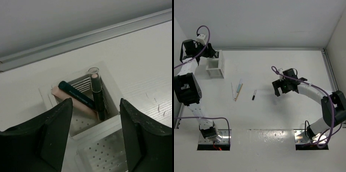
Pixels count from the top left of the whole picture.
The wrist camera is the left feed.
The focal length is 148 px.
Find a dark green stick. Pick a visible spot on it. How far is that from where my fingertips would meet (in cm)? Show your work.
Where the fingertips would meet: at (96, 101), depth ≈ 14.9 cm
Dark green stick: at (76, 94), depth ≈ 21.7 cm
Forward = object depth − fingertip depth = 21.7 − 14.9 = 6.8 cm
Right of the fingertips ≈ -3.3 cm
Down from the fingertips ≈ -0.1 cm
Straight-line distance = √(forward² + right² + down²) = √(6.8² + (-3.3)² + (-0.1)²) = 7.6 cm
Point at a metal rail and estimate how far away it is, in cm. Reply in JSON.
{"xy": [94, 32], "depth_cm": 41.9}
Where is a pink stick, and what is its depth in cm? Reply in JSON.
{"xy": [75, 102], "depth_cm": 22.3}
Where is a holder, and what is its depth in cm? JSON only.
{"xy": [94, 131], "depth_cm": 19.9}
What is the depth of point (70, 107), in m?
0.143
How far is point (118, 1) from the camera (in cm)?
38.1
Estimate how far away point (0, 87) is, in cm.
34.4
